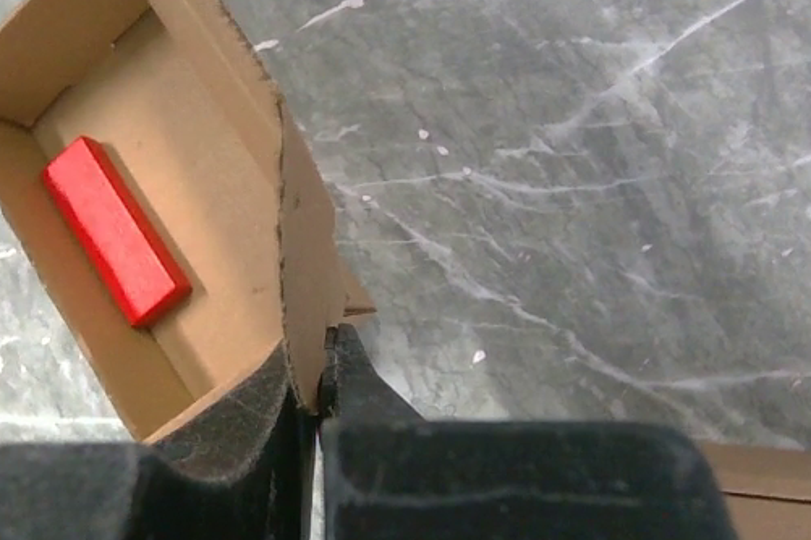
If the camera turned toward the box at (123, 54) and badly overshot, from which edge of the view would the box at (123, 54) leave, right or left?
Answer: right
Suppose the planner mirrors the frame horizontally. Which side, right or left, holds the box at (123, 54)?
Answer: right
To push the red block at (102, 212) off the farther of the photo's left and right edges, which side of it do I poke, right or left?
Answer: left
